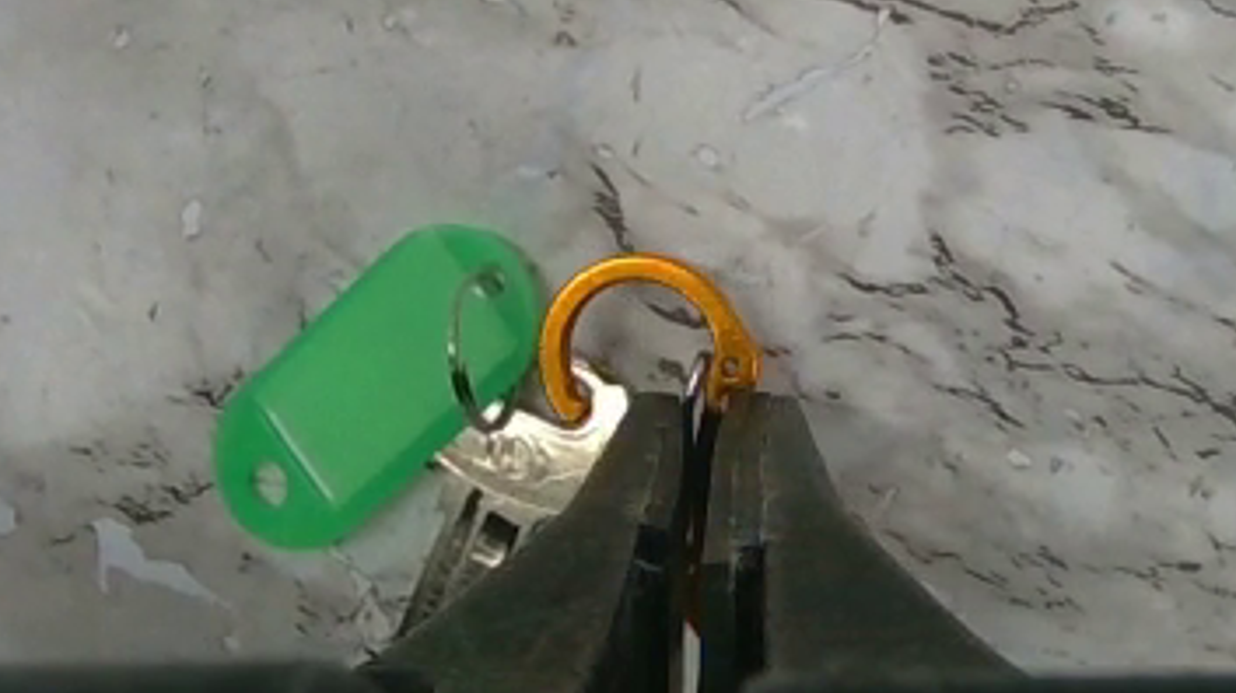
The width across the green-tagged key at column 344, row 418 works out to 2.1cm.
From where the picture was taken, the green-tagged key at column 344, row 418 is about 16.4cm away.
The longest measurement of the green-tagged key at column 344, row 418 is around 4.9cm.
